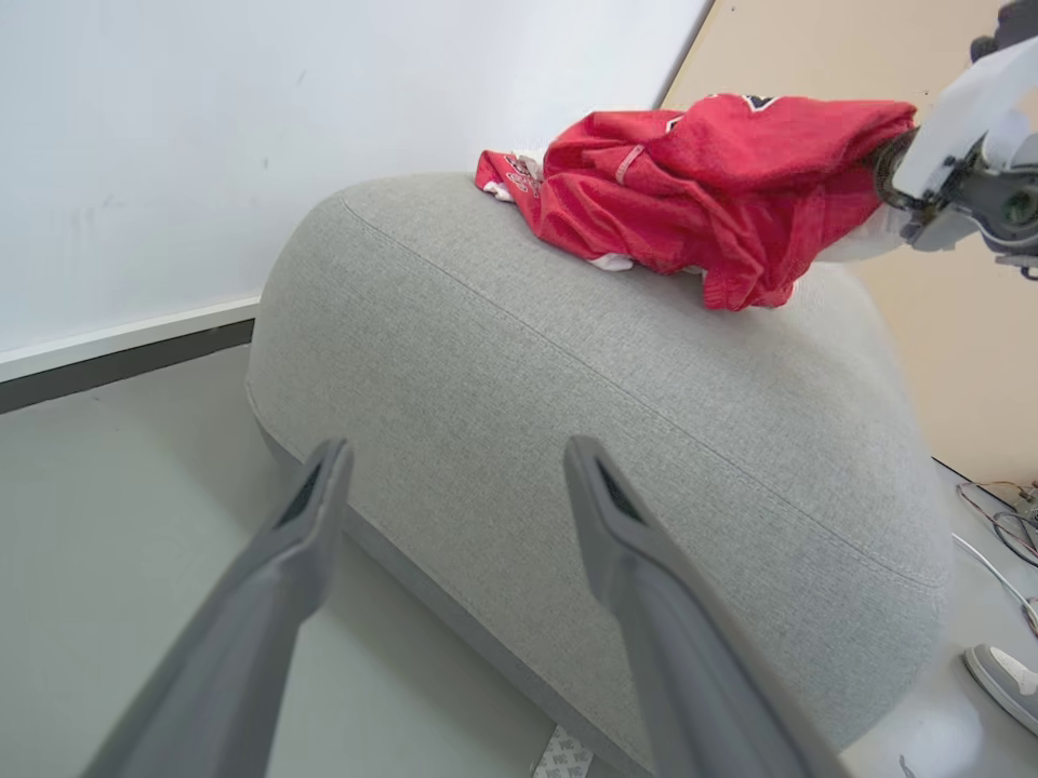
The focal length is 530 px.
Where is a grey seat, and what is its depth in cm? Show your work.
Position in the image: (597, 410)
Endpoints: (351, 187), (912, 683)
Size in the image = √((912 - 351)² + (683 - 187)²) = 749 px
Physical size ≈ 50.4 cm
Depth = focal length × physical size / size in the image = 530 × 50.4 / 749 = 35.7 cm
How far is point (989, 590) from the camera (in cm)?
94.2
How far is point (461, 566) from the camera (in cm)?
40.5
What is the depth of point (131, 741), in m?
0.054
